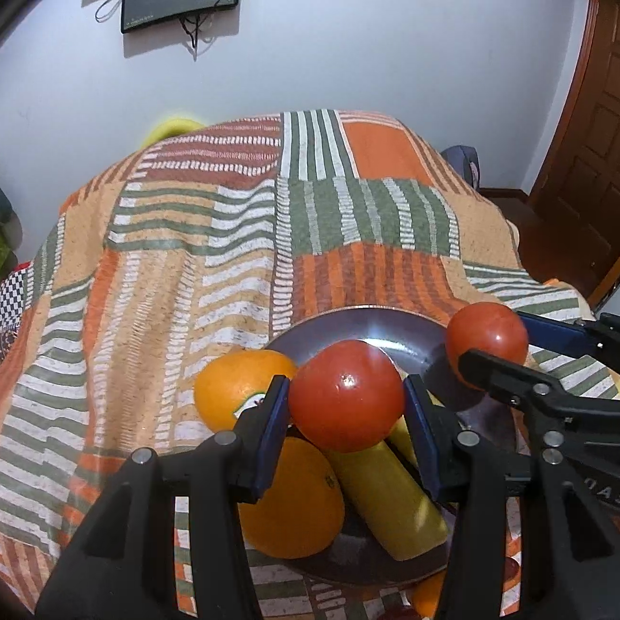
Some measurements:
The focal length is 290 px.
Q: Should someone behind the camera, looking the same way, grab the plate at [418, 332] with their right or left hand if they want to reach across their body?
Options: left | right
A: left
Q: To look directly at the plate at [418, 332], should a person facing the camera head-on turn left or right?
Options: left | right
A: left
